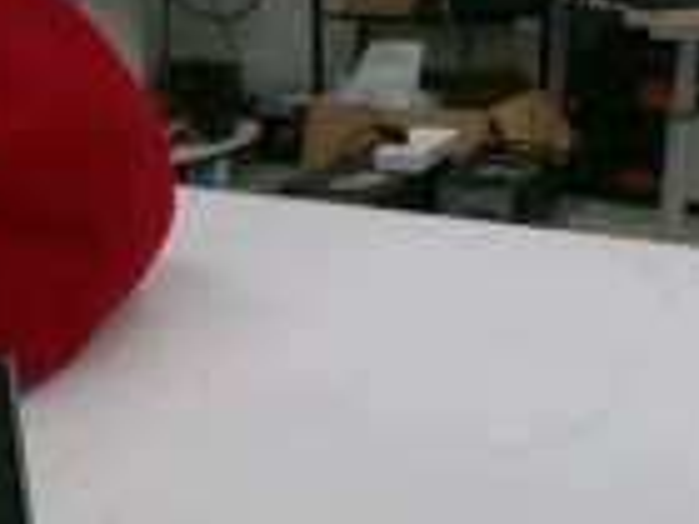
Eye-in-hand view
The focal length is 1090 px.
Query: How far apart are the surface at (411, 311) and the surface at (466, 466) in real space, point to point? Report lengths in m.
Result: Around 0.112 m, point to point.
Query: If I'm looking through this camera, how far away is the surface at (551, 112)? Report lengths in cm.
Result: Maybe 294.3 cm.
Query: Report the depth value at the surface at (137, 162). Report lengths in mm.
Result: It's about 339 mm away.
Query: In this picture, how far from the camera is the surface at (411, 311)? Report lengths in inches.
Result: Looks like 15.0 in.
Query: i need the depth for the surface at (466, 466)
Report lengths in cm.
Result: I'd say 27.3 cm.
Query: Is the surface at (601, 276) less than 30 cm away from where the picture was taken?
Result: no
